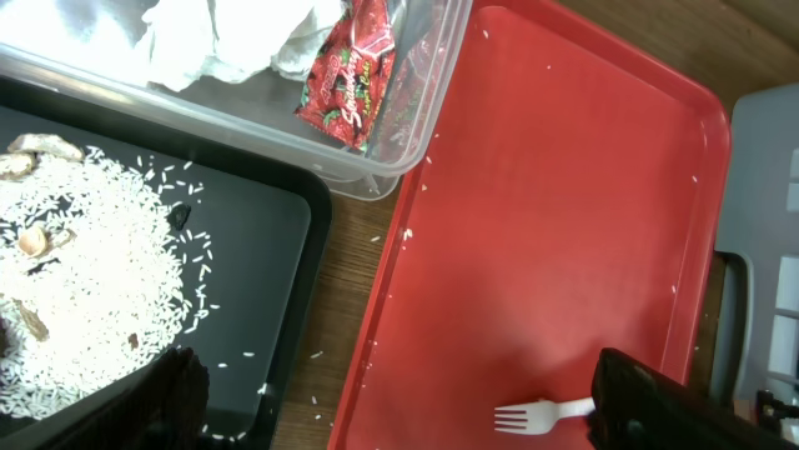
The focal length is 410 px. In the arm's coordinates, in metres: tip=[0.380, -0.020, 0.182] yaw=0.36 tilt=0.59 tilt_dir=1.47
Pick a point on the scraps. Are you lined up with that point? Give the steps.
Scraps: pixel (34, 240)
Spot straight below the gripper: (319, 293)
Error right in the image: about -0.159 m
Error up in the image: about 0.033 m
Image right, in the arm's axes = (cos(yaw), sin(yaw)) = (cos(0.36), sin(0.36)) = (0.936, 0.352)
Image up, in the arm's axes = (-sin(yaw), cos(yaw)) = (-0.352, 0.936)
Move = error right * image right + error up * image up = -0.159 * (0.936, 0.352) + 0.033 * (-0.352, 0.936) = (-0.160, -0.025) m
Goal = tip + move = (0.380, -0.020) + (-0.160, -0.025) = (0.220, -0.045) m
Length of the move = sqrt((-0.160)^2 + (-0.025)^2) = 0.162 m
Lined up (within 0.02 m)? 0.162 >= 0.02, so no
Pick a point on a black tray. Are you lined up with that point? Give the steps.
Black tray: pixel (270, 238)
Spot straight below the gripper: (319, 293)
Error right in the image: about -0.032 m
Error up in the image: about 0.037 m
Image right, in the arm's axes = (cos(yaw), sin(yaw)) = (cos(0.36), sin(0.36)) = (0.936, 0.352)
Image up, in the arm's axes = (-sin(yaw), cos(yaw)) = (-0.352, 0.936)
Move = error right * image right + error up * image up = -0.032 * (0.936, 0.352) + 0.037 * (-0.352, 0.936) = (-0.043, 0.023) m
Goal = tip + move = (0.380, -0.020) + (-0.043, 0.023) = (0.337, 0.003) m
Length of the move = sqrt((-0.043)^2 + 0.023^2) = 0.049 m
Lined up (within 0.02 m)? 0.049 >= 0.02, so no
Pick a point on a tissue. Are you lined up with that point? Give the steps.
Tissue: pixel (225, 36)
Spot straight below the gripper: (319, 293)
Error right in the image: about -0.061 m
Error up in the image: about 0.154 m
Image right, in the arm's axes = (cos(yaw), sin(yaw)) = (cos(0.36), sin(0.36)) = (0.936, 0.352)
Image up, in the arm's axes = (-sin(yaw), cos(yaw)) = (-0.352, 0.936)
Move = error right * image right + error up * image up = -0.061 * (0.936, 0.352) + 0.154 * (-0.352, 0.936) = (-0.111, 0.123) m
Goal = tip + move = (0.380, -0.020) + (-0.111, 0.123) = (0.269, 0.103) m
Length of the move = sqrt((-0.111)^2 + 0.123^2) = 0.166 m
Lined up (within 0.02 m)? 0.166 >= 0.02, so no
